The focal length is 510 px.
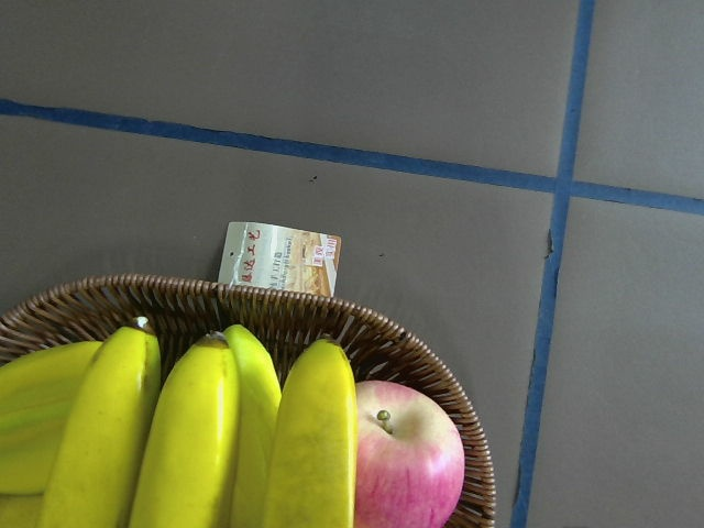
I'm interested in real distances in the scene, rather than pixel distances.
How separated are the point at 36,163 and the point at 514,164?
303 millimetres

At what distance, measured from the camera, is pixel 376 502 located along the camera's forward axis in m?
0.229

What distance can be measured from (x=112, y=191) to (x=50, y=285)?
0.231ft

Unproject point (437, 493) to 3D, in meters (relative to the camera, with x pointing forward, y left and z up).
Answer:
(0.234, -0.039, -0.107)

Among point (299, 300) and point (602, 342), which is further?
point (602, 342)

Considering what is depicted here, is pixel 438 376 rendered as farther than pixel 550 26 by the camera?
No

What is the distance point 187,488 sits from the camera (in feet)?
0.574

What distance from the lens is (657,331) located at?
32.5 centimetres

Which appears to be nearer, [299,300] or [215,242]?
[299,300]

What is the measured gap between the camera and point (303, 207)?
322 mm

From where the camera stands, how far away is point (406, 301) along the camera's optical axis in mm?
322

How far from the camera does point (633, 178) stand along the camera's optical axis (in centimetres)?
32.7

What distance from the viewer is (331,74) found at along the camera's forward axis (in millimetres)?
324

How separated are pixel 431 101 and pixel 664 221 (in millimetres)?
169

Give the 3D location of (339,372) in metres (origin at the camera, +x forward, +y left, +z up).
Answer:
(0.194, 0.005, -0.042)

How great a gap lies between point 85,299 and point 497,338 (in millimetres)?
246

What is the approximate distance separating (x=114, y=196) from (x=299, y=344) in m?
0.150

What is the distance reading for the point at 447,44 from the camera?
32.6cm

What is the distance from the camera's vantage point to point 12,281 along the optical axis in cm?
31.9

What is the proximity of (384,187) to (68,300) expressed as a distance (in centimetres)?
19.4

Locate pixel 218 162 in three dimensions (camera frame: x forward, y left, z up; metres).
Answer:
(0.322, 0.085, 0.063)
